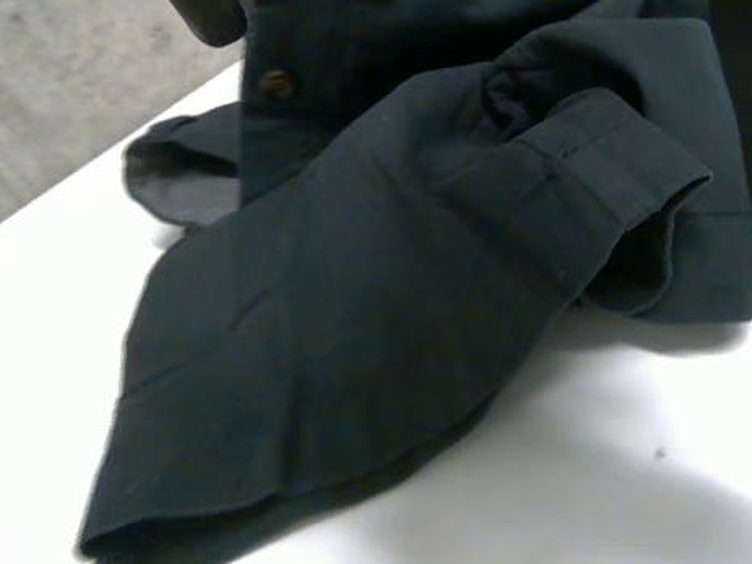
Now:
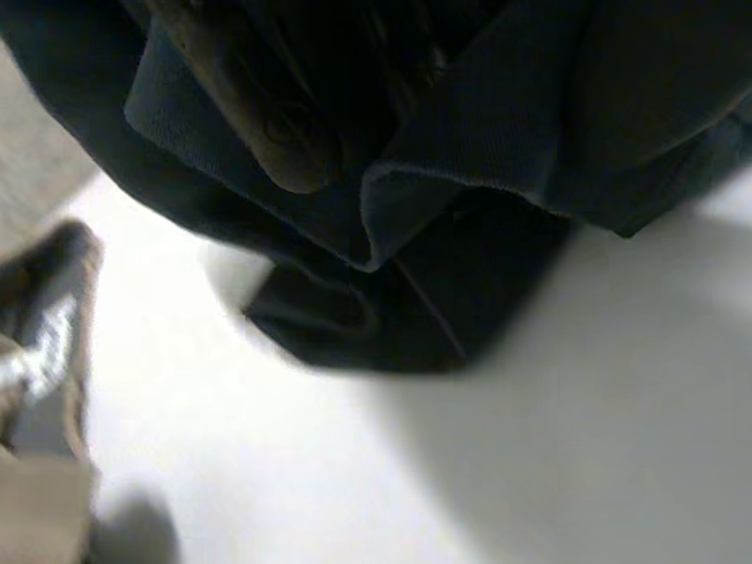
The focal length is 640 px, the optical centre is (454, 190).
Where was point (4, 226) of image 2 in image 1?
out of view
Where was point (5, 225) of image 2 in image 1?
out of view
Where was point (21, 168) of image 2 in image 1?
out of view
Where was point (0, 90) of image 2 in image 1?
out of view
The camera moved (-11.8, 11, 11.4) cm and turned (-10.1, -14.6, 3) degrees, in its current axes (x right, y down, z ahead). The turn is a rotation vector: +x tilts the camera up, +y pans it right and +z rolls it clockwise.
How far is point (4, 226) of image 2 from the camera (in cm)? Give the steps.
Match in image 1: out of view, so can't triangulate
Estimated depth ≈ 52.9 cm
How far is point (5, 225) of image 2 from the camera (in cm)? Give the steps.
Match in image 1: out of view, so can't triangulate
Estimated depth ≈ 53.0 cm
